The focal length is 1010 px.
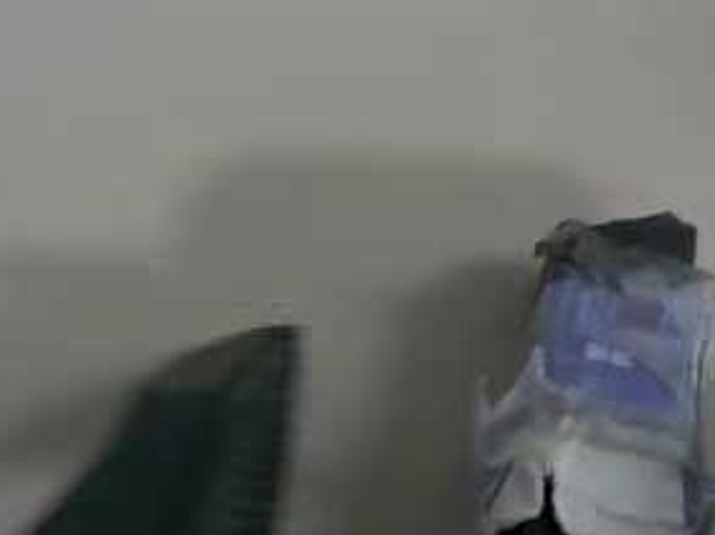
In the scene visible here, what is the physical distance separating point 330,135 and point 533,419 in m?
0.052

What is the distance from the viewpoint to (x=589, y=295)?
9.4 centimetres

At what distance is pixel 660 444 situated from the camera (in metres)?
0.087

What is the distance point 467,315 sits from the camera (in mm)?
113

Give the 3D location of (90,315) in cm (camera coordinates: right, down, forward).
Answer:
(-2.9, 0.5, 11.5)

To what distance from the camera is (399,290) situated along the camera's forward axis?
0.115m

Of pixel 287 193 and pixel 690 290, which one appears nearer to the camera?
pixel 690 290

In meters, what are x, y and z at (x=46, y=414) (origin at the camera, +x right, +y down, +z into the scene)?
(-0.032, 0.016, 0.109)

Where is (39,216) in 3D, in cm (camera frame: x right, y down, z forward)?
(-3.7, -0.6, 12.2)

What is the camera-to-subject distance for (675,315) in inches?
3.68

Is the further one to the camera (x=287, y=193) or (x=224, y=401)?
(x=287, y=193)

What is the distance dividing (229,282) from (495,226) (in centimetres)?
3.1

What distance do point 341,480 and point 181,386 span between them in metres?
0.024

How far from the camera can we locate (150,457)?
0.076 m

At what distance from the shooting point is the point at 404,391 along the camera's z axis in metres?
0.109

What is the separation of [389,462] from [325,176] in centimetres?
3.7

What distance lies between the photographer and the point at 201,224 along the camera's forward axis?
0.120 metres

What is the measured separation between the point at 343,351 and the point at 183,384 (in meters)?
0.027

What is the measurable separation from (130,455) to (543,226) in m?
0.059

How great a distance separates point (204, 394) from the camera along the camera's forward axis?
0.085 meters

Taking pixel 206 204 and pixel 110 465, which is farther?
pixel 206 204
